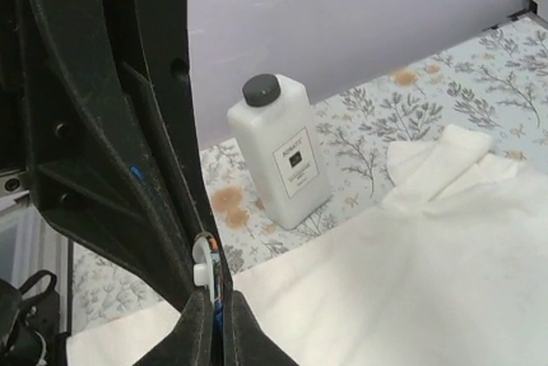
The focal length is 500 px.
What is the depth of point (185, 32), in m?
0.169
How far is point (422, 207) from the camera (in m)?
0.532
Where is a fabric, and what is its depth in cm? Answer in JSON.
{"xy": [483, 281], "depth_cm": 46.8}
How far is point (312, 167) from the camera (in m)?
0.549
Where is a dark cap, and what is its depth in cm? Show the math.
Location: (263, 89)
Opposite edges: (244, 96), (277, 85)
Apparent size = sqrt((277 - 244)^2 + (96 - 85)^2) = 35 px
Actual size ≈ 3.3 cm
Depth = focal length * actual size / apparent size = 500 * 3.3 / 35 = 47.1 cm
